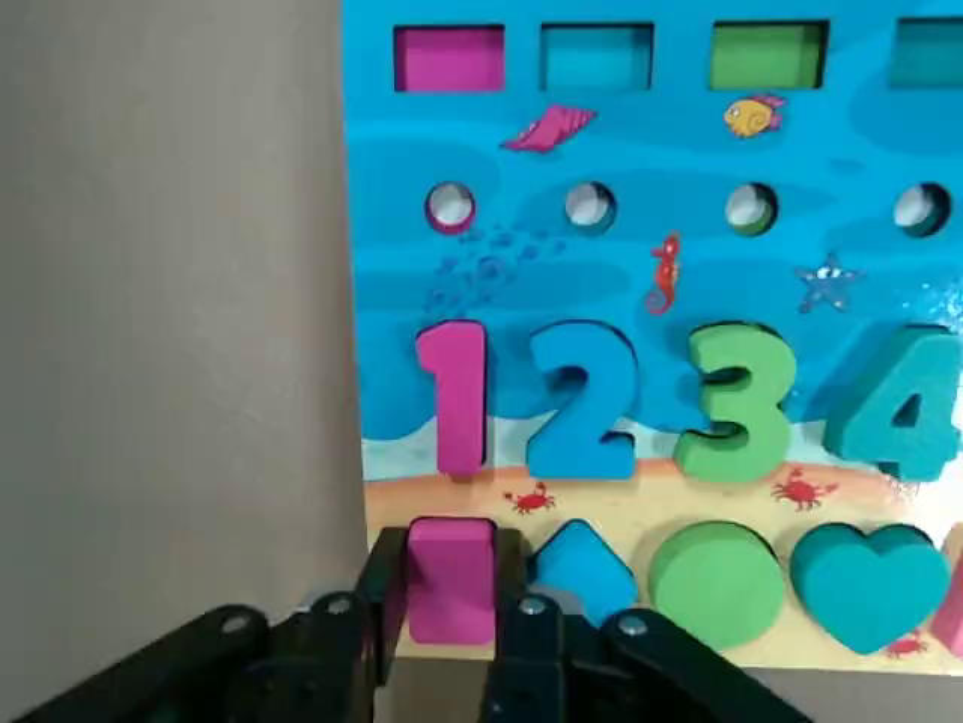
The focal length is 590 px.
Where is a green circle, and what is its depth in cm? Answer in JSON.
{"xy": [716, 583], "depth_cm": 15.1}
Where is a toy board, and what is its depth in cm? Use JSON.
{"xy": [656, 237], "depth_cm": 13.7}
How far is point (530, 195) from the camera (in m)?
0.136
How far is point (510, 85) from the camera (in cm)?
13.1
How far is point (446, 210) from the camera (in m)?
0.140
